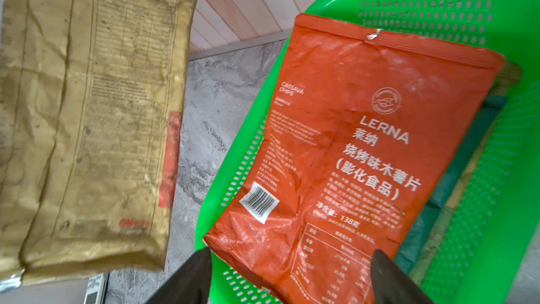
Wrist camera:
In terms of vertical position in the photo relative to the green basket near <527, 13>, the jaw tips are further down.
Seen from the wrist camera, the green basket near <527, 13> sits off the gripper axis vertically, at 9 cm up.
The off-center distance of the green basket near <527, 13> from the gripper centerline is 18 cm to the right.
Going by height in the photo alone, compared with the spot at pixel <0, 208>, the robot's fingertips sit lower.
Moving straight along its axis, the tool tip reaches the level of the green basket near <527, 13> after 13 cm.
